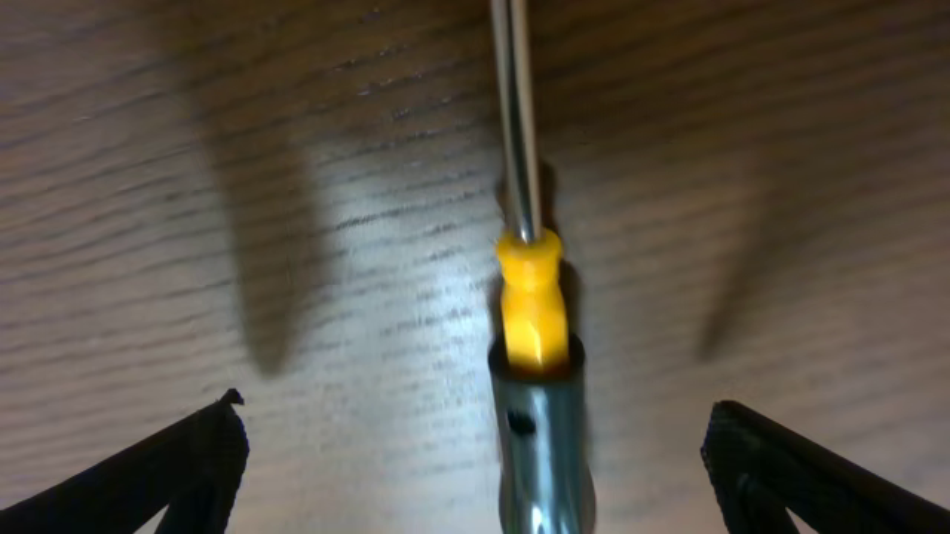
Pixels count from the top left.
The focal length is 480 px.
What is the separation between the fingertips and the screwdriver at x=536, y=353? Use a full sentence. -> The gap between the jaw tips and the screwdriver at x=536, y=353 is about 24 millimeters.
